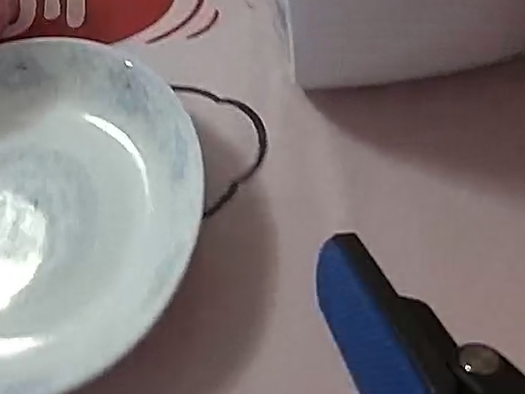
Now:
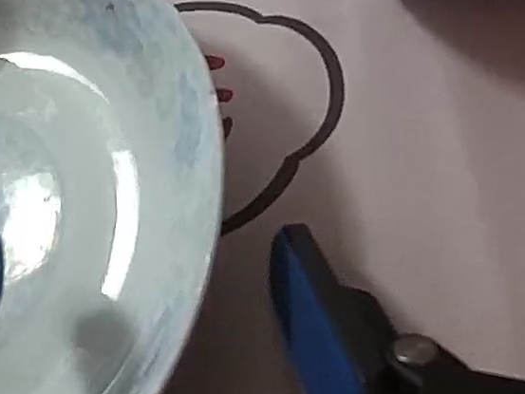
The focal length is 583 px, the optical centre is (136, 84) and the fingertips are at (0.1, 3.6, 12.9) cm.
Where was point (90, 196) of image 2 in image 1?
[114, 196]
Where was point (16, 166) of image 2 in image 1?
[61, 179]
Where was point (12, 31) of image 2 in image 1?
[54, 93]
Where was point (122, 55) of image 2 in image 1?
[134, 114]
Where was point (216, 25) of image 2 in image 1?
[189, 101]
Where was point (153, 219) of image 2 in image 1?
[156, 210]
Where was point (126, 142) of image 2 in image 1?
[137, 166]
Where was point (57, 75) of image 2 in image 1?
[87, 124]
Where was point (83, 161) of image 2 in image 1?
[107, 177]
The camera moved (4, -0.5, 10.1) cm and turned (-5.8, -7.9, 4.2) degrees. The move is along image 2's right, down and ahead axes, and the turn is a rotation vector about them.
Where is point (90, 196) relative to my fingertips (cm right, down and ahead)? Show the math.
In image 1: (114, 196)
Lens distortion: small
Corrected for the turn = (114, 196) rotated by (5.8, 7.9, -4.2) degrees = (200, 135)
Disparity in x = 200 - 90 = 110 px
Pixels from centre = 200 - 136 = 64 px
Depth = (focal length * move right - pixels from centre * move ahead) / disparity = (583 * 4 - 64 * 10.1) / 110 = (2332 - 646.4) / 110 = 1685.6 / 110 = 15.3 cm
Right of the camera = (x - centre x) * depth / focal length = (90 - 136) * 15.3 / 583 = -1.2 cm
Down from the camera = (y - centre y) * depth / focal length = (196 - 84) * 15.3 / 583 = 2.9 cm
From the fingertips = (right, down, depth) - fingertips = (-1.2, 2.9, 15.3) - (0.1, 3.6, 12.9) = (-1.3, -0.7, 2.4) cm
Between the fingers? no
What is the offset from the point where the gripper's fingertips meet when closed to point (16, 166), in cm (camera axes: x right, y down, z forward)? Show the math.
In image 1: (61, 179)
Lens distortion: small
Corrected for the turn = (61, 179) rotated by (5.8, 7.9, -4.2) degrees = (147, 121)
Disparity in x = 147 - 16 = 131 px
Pixels from centre = 147 - 136 = 11 px
Depth = (focal length * move right - pixels from centre * move ahead) / disparity = (583 * 4 - 11 * 10.1) / 131 = (2332 - 111.1) / 131 = 2220.9 / 131 = 17.0 cm
Right of the camera = (x - centre x) * depth / focal length = (16 - 136) * 17.0 / 583 = -3.5 cm
Down from the camera = (y - centre y) * depth / focal length = (166 - 84) * 17.0 / 583 = 2.4 cm
From the fingertips = (right, down, depth) - fingertips = (-3.5, 2.4, 17.0) - (0.1, 3.6, 12.9) = (-3.6, -1.2, 4.1) cm
Between the fingers? no
